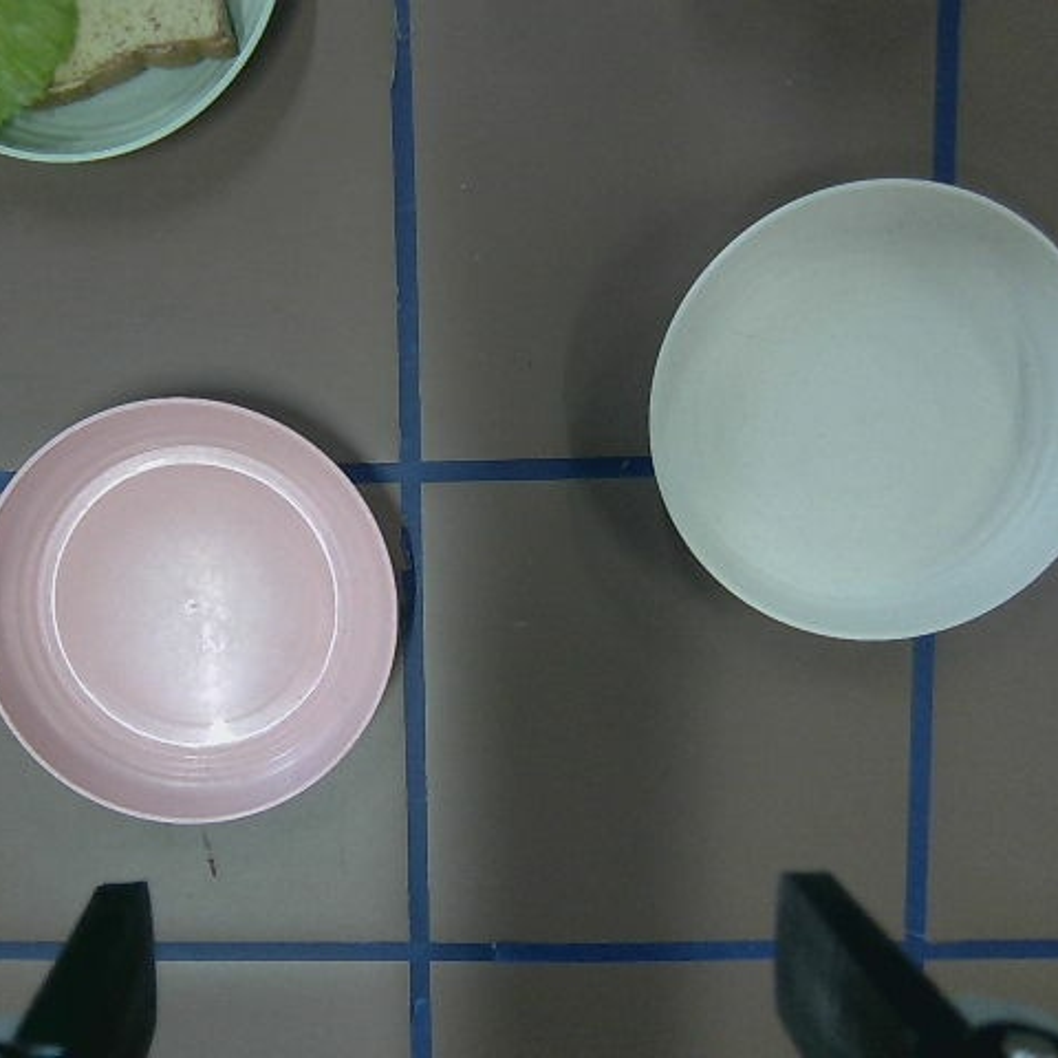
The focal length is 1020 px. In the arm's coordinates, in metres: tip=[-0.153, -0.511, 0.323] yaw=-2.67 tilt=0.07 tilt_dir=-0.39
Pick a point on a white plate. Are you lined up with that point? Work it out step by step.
White plate: at (869, 406)
Where the gripper would land: (441, 609)
Gap right in the image ≈ 0.198 m
Gap up in the image ≈ 0.092 m
Image right, in the arm's axes = (cos(yaw), sin(yaw)) = (cos(-2.67), sin(-2.67)) = (-0.891, -0.454)
Image up, in the arm's axes = (-sin(yaw), cos(yaw)) = (0.454, -0.891)
Move = gap right × image right + gap up × image up = 0.198 × (-0.891, -0.454) + 0.092 × (0.454, -0.891) = (-0.135, -0.172) m
Target = tip + move = (-0.153, -0.511) + (-0.135, -0.172) = (-0.288, -0.683) m
Length of the move = √((-0.135)² + (-0.172)²) = 0.219 m
Lined up (within 0.02 m)? 0.219 ≥ 0.02, so no
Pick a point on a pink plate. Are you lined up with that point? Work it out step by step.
Pink plate: at (186, 611)
Where the gripper would land: (441, 609)
Gap right in the image ≈ -0.125 m
Gap up in the image ≈ 0.001 m
Image right, in the arm's axes = (cos(yaw), sin(yaw)) = (cos(-2.67), sin(-2.67)) = (-0.891, -0.454)
Image up, in the arm's axes = (-sin(yaw), cos(yaw)) = (0.454, -0.891)
Move = gap right × image right + gap up × image up = -0.125 × (-0.891, -0.454) + 0.001 × (0.454, -0.891) = (0.112, 0.056) m
Target = tip + move = (-0.153, -0.511) + (0.112, 0.056) = (-0.041, -0.455) m
Length of the move = √(0.112² + 0.056²) = 0.125 m
Lined up (within 0.02 m)? 0.125 ≥ 0.02, so no
